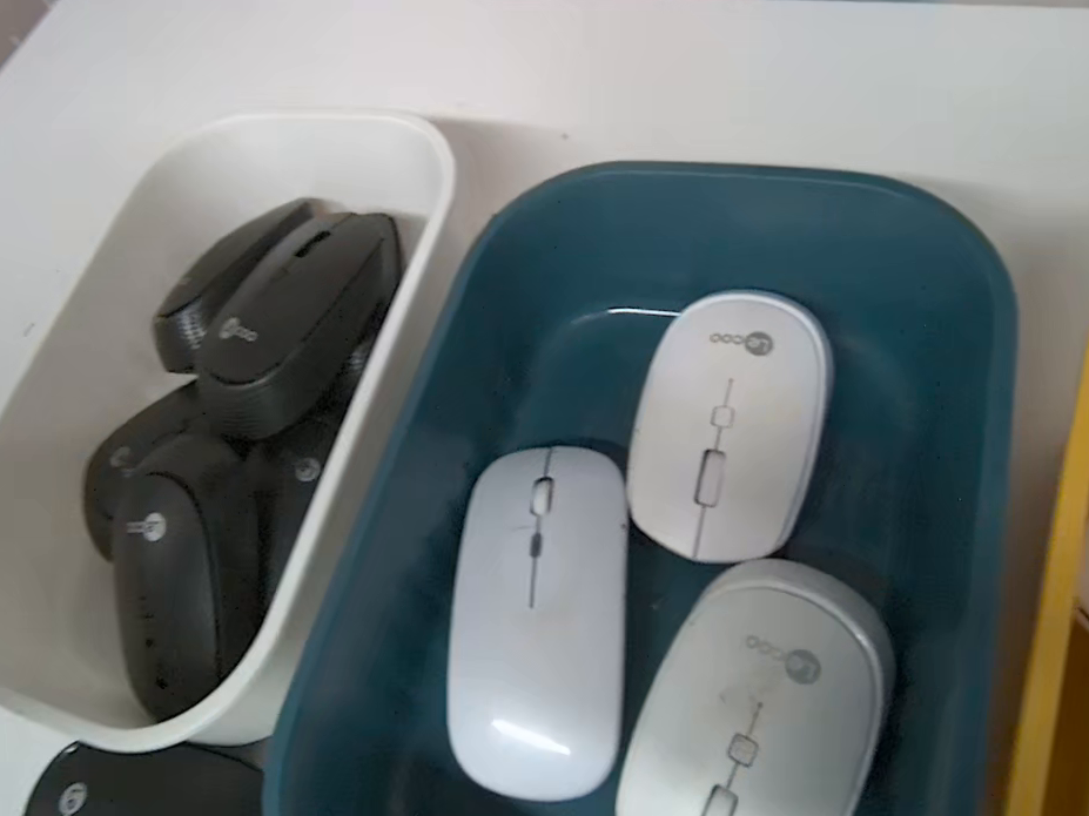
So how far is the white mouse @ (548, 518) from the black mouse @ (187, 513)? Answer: 0.123 meters
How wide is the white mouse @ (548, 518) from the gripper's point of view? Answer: 0.055 meters
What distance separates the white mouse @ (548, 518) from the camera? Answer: 0.267 meters
